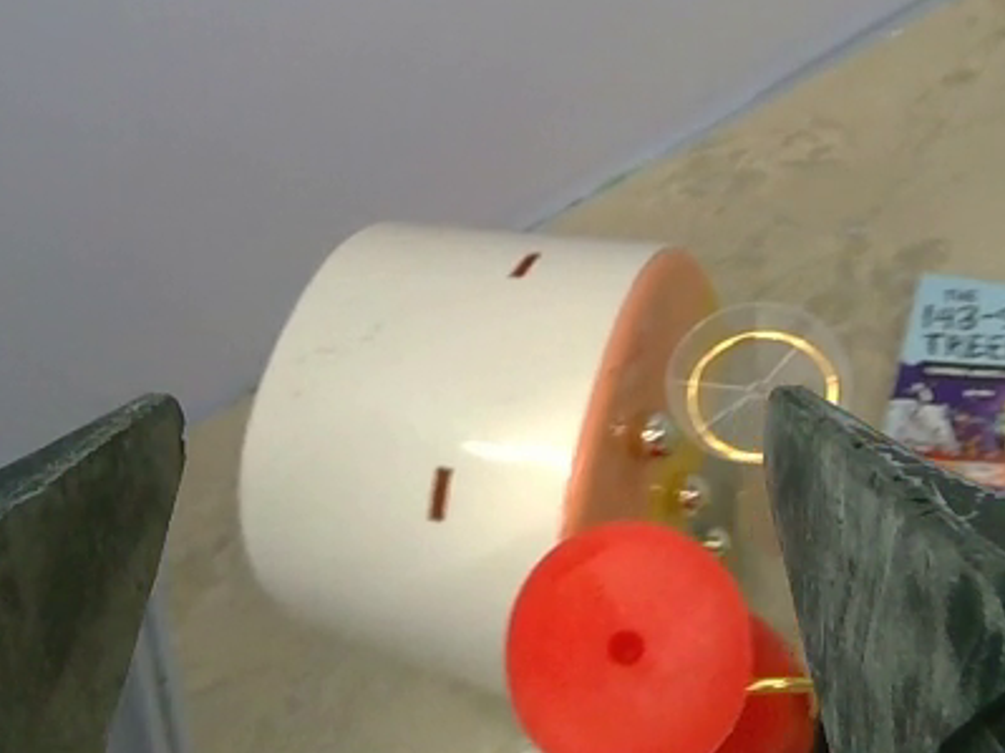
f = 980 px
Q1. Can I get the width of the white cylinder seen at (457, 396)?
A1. 19.0 cm

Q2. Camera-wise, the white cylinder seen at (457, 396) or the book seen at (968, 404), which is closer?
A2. The white cylinder

